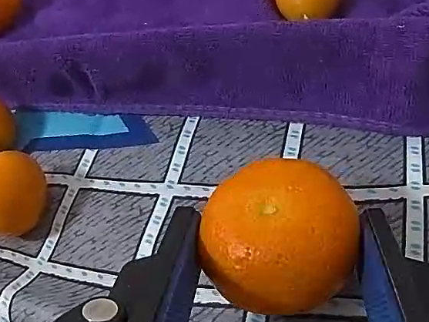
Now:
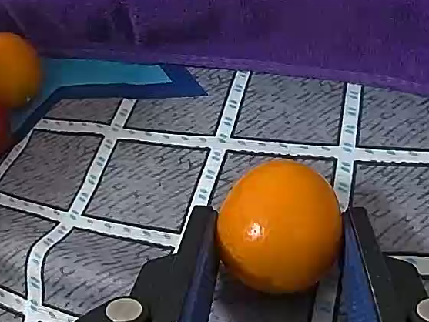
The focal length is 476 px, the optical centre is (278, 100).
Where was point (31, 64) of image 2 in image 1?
[4, 119]
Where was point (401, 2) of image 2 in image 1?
[329, 40]
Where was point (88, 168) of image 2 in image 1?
[53, 217]
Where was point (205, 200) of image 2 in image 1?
[151, 244]
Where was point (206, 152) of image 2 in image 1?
[155, 198]
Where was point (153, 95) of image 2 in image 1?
[112, 144]
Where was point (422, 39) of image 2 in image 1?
[355, 75]
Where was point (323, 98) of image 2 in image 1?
[265, 139]
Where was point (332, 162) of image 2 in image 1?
hidden
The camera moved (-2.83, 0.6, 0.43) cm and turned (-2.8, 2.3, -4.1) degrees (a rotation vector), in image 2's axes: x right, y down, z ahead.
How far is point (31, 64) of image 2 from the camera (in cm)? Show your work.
Same point in image 1: (4, 119)
Lens distortion: too large to triangulate
Estimated depth ≈ 17.8 cm
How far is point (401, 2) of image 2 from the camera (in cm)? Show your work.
Same point in image 1: (329, 40)
Lens distortion: too large to triangulate
Estimated depth ≈ 15.0 cm
